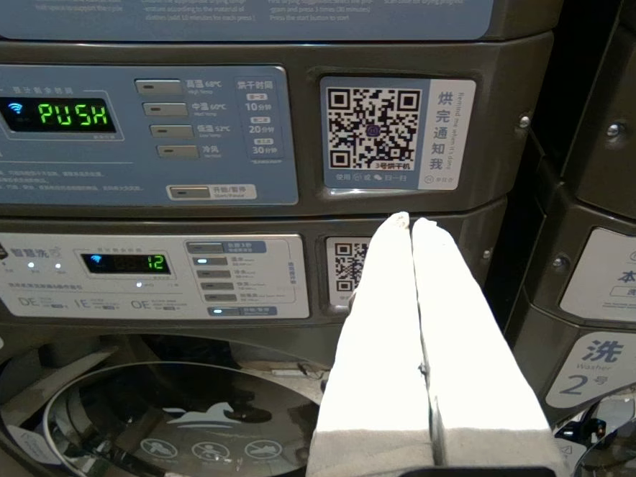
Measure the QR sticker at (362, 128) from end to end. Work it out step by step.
Real size ≈ 6.1 cm
Opposite edges: (328, 128), (418, 129)
Apparent size = sqrt((418 - 328)^2 + (129 - 128)^2) = 90 px
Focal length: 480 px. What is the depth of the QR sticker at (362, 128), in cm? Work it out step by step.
Depth = focal length * real size / apparent size = 480 * 6.1 / 90 = 32.5 cm
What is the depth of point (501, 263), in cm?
52.0
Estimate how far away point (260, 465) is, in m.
0.716
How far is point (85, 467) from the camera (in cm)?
68.0
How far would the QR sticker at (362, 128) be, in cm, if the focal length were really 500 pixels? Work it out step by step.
Depth = focal length * real size / apparent size = 500 * 6.1 / 90 = 33.9 cm
